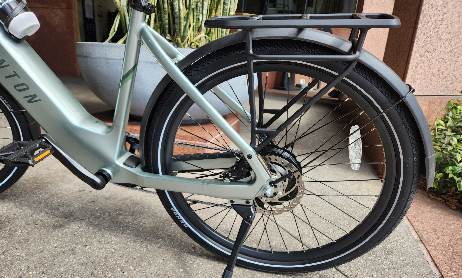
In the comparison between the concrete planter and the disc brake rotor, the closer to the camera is the disc brake rotor.
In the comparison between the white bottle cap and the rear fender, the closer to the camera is the rear fender.
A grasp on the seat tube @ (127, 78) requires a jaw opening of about 3.6 centimeters.
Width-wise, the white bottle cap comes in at 6.5 centimeters.
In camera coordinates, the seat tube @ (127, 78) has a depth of 100.3 centimeters.
